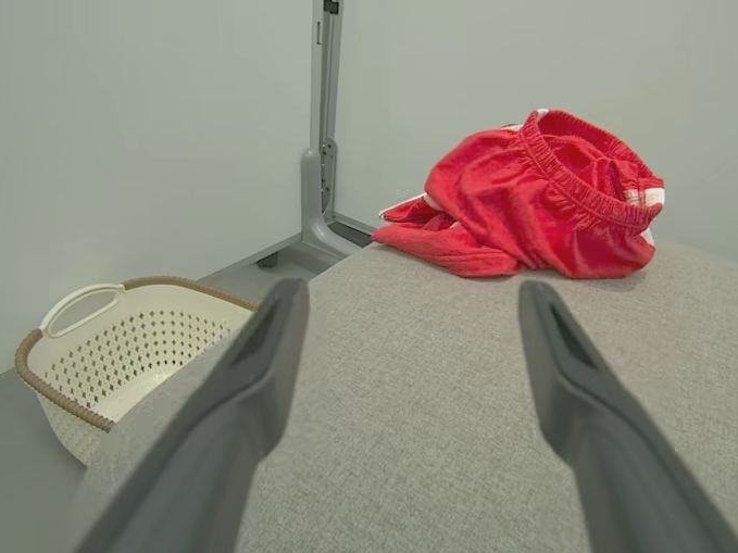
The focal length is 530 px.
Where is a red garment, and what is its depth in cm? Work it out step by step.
Pixel: (543, 195)
Edge pixels: (427, 193), (663, 195)
Size in pixels = sqrt((663 - 427)**2 + (195 - 193)**2) = 236 px
Real size ~ 18.4 cm
Distance = focal length * real size / size in pixels = 530 * 18.4 / 236 = 41.3 cm
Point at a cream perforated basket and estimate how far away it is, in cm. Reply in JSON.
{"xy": [95, 363], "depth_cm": 71.7}
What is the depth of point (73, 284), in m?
0.69
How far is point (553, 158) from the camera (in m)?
0.43
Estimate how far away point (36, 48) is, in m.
0.56
